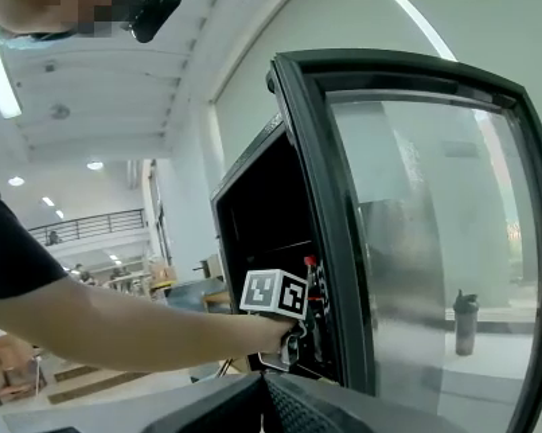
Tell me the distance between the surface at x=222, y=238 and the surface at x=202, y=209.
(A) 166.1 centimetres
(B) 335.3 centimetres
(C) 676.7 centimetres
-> A
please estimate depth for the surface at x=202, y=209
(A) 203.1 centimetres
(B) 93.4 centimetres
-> A
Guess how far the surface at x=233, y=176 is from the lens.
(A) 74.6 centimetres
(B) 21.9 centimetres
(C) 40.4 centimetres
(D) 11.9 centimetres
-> C
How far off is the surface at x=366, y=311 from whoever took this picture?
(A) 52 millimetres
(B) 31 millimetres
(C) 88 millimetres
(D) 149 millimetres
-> D
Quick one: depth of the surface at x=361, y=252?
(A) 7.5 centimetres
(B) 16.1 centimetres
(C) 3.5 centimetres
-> B
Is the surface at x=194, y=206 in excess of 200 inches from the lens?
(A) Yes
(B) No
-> B
